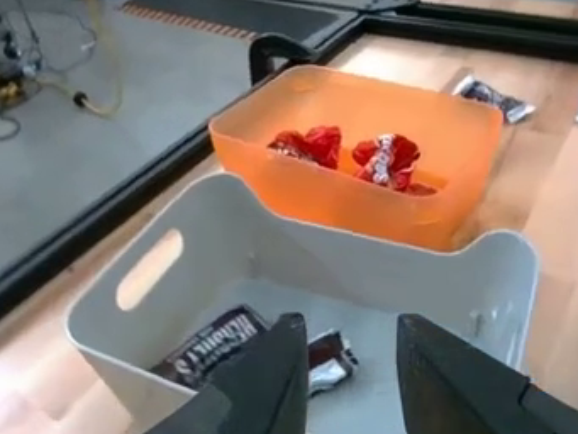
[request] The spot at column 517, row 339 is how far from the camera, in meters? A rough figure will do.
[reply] 0.23 m
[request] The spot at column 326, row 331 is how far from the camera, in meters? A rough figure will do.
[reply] 0.32 m
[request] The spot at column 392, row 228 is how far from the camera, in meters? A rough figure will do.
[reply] 0.34 m
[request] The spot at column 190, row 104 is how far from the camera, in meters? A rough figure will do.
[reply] 2.52 m
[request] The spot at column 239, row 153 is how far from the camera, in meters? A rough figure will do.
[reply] 0.39 m
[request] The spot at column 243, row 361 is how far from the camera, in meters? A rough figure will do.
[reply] 0.08 m
